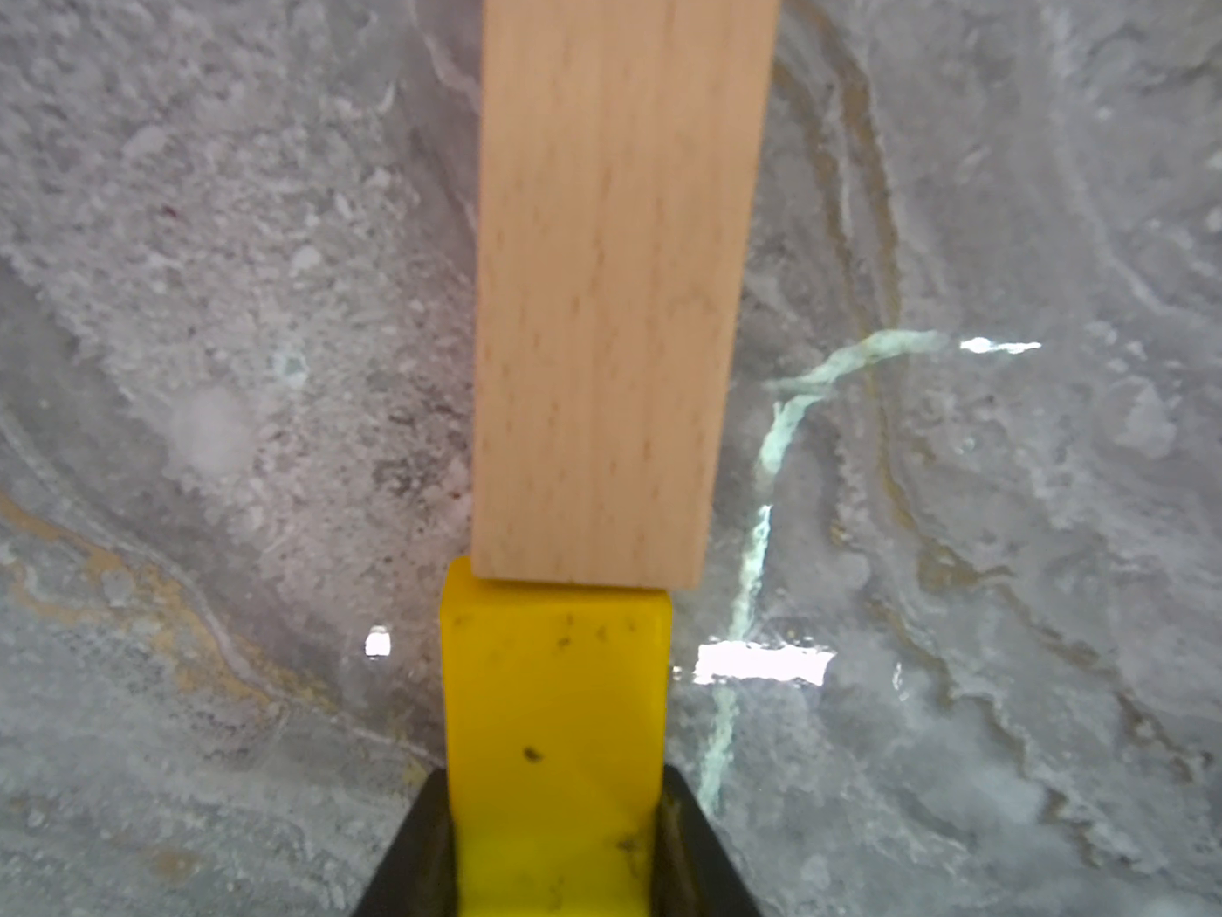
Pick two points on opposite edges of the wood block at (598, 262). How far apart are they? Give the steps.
Physical size ≈ 2.9 cm
Edges: (477, 257), (742, 268)
Size in the image = √((742 - 477)² + (268 - 257)²) = 265 px
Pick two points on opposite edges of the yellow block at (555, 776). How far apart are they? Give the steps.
Physical size ≈ 2.9 cm
Edges: (449, 776), (661, 776)
Size in the image = 661 - 449 = 212 px
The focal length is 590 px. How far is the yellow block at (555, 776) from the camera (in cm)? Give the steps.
Depth = focal length × physical size / size in the image = 590 × 2.9 / 212 = 8.1 cm
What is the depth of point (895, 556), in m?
0.090
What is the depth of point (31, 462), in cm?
8.4
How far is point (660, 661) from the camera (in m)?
0.076
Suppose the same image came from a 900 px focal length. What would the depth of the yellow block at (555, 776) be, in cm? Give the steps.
Depth = focal length × physical size / size in the image = 900 × 2.9 / 212 = 12.3 cm
